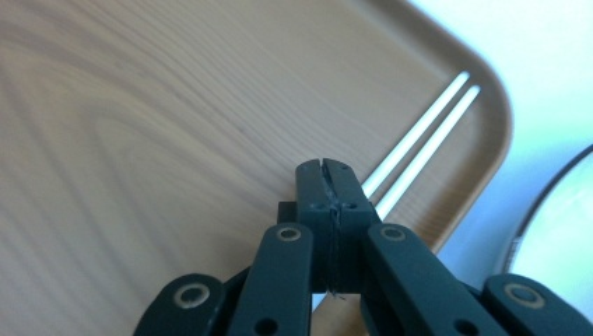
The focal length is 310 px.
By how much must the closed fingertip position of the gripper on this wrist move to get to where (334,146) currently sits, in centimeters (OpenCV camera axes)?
(0.7, -1.5, 1.3)

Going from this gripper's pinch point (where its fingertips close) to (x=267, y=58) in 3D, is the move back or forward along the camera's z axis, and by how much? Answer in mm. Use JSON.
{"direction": "forward", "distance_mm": 19}

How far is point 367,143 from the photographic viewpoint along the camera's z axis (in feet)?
0.413

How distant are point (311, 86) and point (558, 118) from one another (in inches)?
4.42

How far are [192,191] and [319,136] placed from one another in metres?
0.056

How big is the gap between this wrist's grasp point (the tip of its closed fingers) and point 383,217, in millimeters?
29

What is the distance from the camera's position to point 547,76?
139mm

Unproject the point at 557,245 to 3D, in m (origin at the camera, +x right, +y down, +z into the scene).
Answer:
(0.108, 0.032, 0.125)

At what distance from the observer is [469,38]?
14.1 cm

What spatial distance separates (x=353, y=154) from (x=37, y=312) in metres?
0.133

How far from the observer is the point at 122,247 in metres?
0.116

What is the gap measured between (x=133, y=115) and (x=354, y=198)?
99 mm

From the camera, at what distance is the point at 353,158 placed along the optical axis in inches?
4.91

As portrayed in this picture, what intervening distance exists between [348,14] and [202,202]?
4.09 inches

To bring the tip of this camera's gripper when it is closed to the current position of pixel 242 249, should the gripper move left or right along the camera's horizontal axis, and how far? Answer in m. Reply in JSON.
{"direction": "left", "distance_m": 0.029}

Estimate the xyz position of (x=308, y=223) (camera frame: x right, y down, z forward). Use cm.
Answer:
(0.3, 1.4, 7.5)

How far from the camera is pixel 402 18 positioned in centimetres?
13.2

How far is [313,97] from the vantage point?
0.423ft

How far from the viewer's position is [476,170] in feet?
0.399

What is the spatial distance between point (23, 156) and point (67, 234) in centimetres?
3.7

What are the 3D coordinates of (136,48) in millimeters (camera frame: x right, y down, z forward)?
(-69, -51, 130)

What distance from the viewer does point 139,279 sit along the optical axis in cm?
11.4
